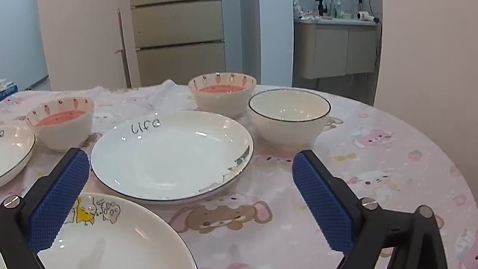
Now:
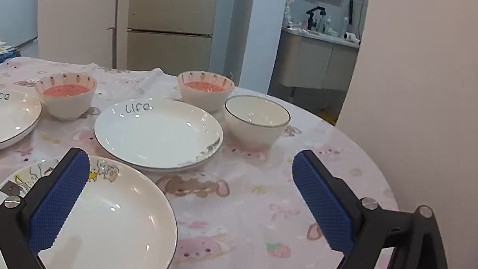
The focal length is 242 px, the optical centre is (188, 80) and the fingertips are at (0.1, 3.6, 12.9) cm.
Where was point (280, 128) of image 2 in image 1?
[320, 121]
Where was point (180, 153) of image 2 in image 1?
[203, 174]
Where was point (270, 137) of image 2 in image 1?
[310, 134]
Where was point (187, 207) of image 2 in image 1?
[218, 247]
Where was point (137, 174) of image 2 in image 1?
[142, 211]
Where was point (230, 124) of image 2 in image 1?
[259, 127]
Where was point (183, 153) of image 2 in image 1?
[206, 174]
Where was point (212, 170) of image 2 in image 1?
[245, 189]
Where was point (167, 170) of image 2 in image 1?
[186, 200]
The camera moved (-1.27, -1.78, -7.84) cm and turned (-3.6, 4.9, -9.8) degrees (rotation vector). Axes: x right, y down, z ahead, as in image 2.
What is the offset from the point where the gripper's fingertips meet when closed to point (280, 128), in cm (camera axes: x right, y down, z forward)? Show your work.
Match in image 1: (320, 121)
Lens distortion: too large to triangulate
Estimated depth ≈ 35.3 cm
Right of the camera ≈ 14.2 cm
Down from the camera ≈ 7.4 cm
From the fingertips = (right, down, depth) - fingertips = (14.2, 7.4, 35.3) - (0.1, 3.6, 12.9) = (14.1, 3.8, 22.4) cm
Between the fingers? no
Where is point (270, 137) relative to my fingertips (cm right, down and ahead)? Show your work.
Match in image 1: (310, 134)
Lens distortion: too large to triangulate
Estimated depth ≈ 36.1 cm
Right of the camera ≈ 12.9 cm
Down from the camera ≈ 9.0 cm
From the fingertips = (right, down, depth) - fingertips = (12.9, 9.0, 36.1) - (0.1, 3.6, 12.9) = (12.8, 5.4, 23.2) cm
Between the fingers? no
